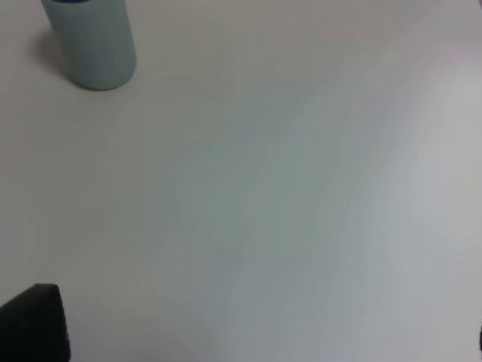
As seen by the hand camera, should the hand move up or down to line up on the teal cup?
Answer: Up.
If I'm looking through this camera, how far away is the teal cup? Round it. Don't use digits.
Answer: Forty-one centimetres.
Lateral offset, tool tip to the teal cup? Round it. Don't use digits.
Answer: Thirteen centimetres left.
